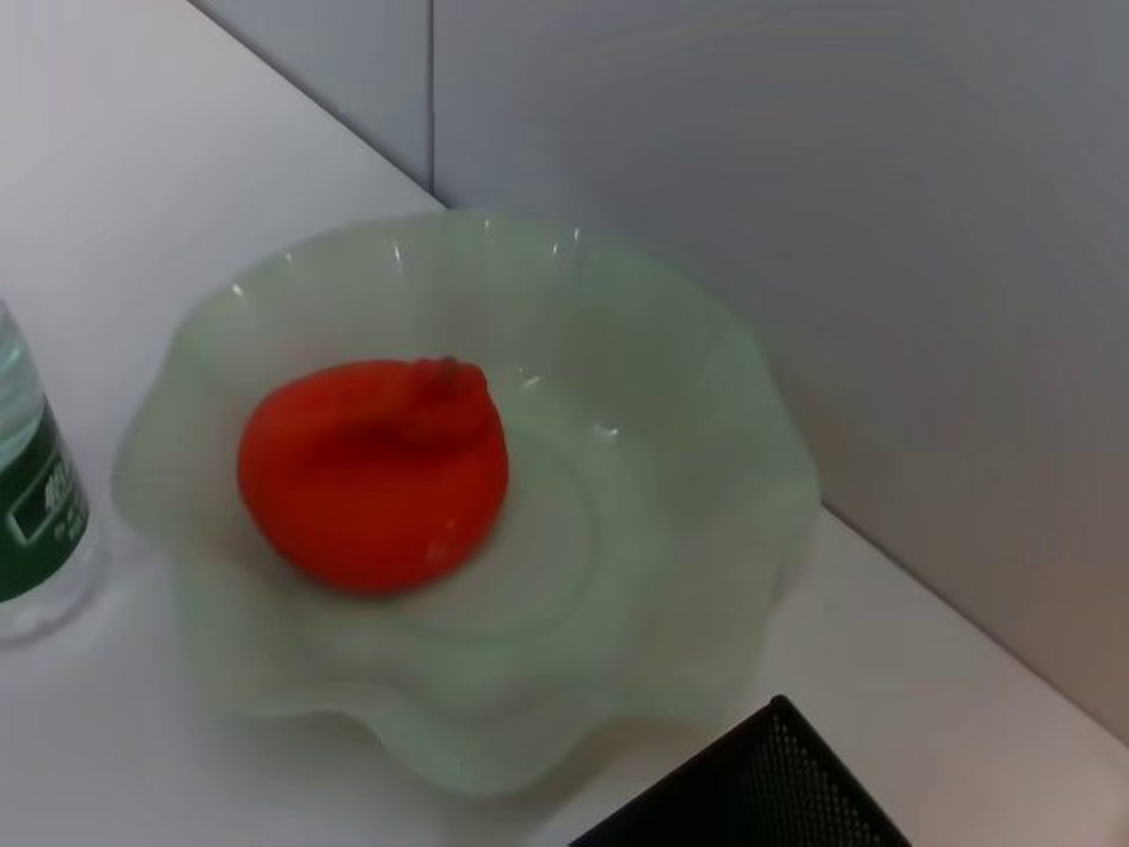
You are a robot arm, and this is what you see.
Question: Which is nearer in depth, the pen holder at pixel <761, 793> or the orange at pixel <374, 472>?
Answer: the pen holder

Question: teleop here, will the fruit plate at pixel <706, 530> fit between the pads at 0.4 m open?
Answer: yes

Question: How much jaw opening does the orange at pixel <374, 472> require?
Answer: ~0.086 m

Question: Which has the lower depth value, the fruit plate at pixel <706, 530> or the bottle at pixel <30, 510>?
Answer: the bottle

